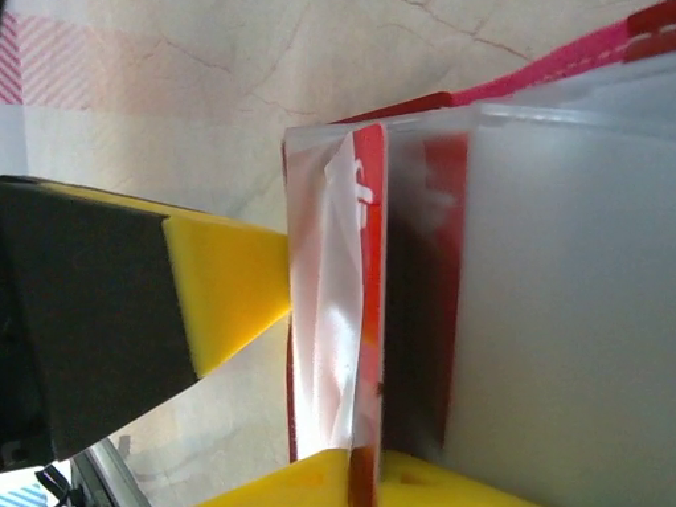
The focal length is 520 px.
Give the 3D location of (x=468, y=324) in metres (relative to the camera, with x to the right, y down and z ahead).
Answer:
(0.022, 0.012, 0.086)

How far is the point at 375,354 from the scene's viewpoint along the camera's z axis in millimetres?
76

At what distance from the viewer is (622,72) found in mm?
72

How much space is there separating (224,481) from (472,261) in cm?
15.9

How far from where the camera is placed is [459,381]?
88mm

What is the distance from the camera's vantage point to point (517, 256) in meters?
0.08

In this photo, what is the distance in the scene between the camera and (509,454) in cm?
8.1

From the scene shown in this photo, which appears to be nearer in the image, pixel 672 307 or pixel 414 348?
pixel 672 307

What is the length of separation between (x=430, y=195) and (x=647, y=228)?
36mm

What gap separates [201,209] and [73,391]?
9.8 cm

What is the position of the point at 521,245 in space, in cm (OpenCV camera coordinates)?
(2.8, -0.1, 7.8)

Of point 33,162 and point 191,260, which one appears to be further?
point 33,162

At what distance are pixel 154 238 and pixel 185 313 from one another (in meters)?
0.02

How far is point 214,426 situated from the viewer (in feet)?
0.66

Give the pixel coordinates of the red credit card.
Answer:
(373,293)

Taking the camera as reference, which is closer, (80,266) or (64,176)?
(80,266)

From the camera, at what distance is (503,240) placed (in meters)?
0.08

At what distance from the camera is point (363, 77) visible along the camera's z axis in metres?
0.12
